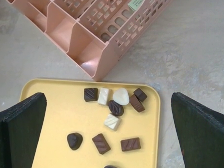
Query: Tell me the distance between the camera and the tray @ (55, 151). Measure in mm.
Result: approx. 448 millimeters
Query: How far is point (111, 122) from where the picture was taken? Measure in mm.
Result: approx. 417 millimeters
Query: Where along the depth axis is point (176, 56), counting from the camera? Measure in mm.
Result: approx. 432 millimeters
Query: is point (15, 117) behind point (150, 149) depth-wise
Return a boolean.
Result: false
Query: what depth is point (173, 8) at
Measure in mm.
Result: approx. 456 millimeters
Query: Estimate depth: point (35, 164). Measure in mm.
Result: approx. 452 millimeters
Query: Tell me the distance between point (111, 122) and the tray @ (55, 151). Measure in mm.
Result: approx. 135 millimeters
